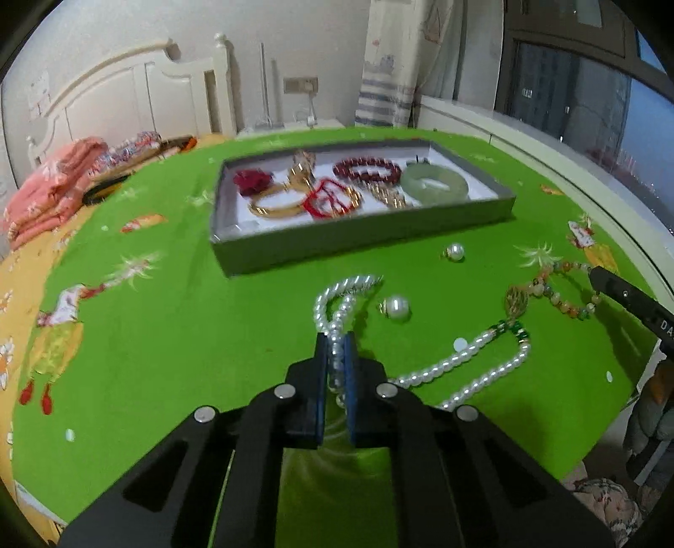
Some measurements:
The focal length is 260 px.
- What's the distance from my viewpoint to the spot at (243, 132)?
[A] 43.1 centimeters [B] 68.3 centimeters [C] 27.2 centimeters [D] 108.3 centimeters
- D
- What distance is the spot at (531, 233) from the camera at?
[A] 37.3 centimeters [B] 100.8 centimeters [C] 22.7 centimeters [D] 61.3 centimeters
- C
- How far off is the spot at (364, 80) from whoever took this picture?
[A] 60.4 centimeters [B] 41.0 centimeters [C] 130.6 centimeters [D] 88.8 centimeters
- D
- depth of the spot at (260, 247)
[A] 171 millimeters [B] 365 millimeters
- A
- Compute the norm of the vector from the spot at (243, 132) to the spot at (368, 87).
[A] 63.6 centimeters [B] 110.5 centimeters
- A
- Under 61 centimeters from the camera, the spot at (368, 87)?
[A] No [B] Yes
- A
